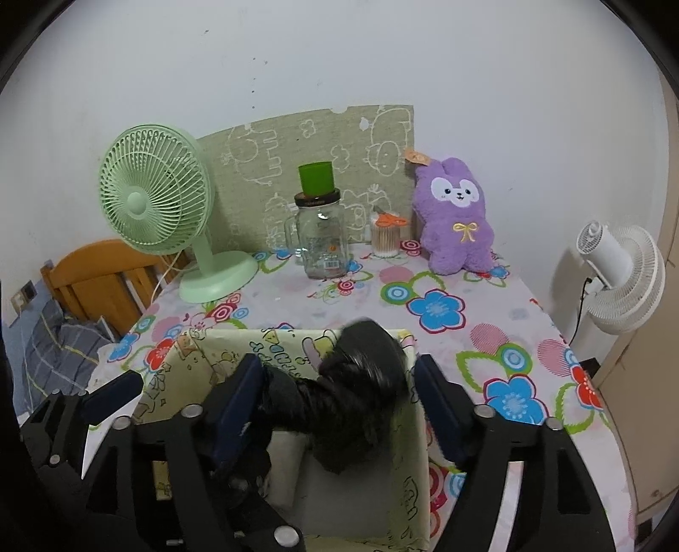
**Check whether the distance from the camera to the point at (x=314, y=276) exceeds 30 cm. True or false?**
True.

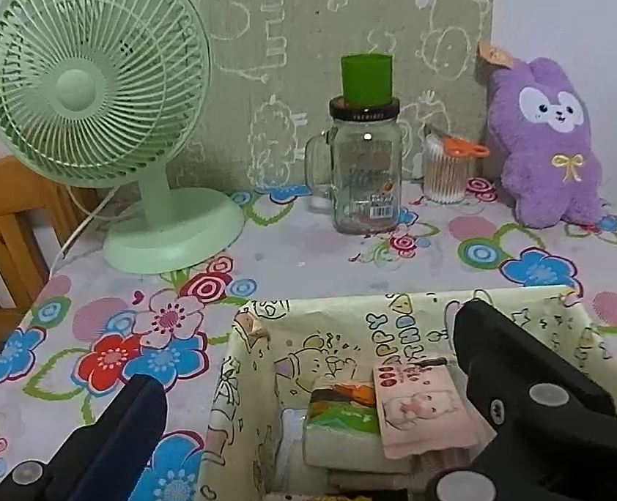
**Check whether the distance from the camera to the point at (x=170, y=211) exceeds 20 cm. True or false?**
True.

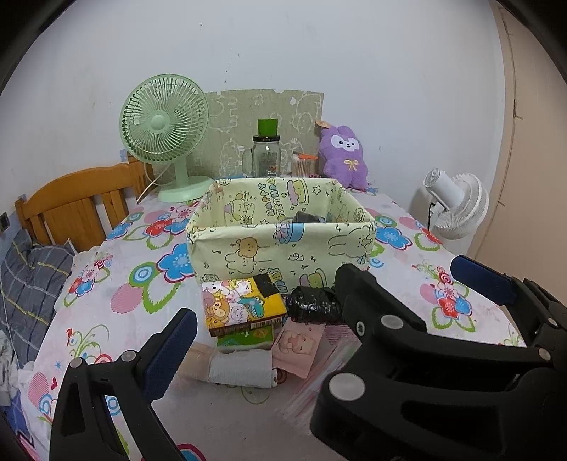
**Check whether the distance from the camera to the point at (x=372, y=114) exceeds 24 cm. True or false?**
True.

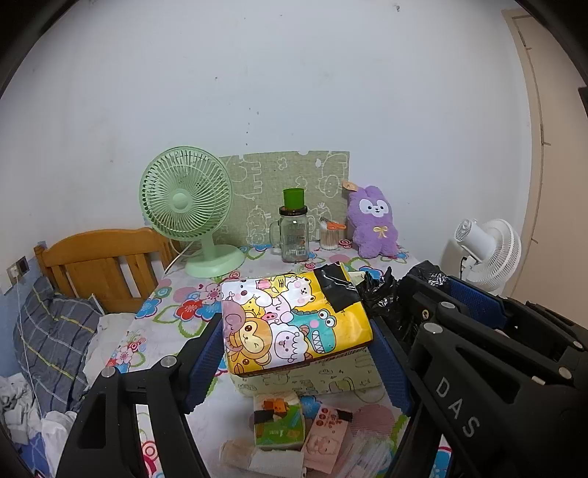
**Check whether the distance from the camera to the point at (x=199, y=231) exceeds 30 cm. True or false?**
True.

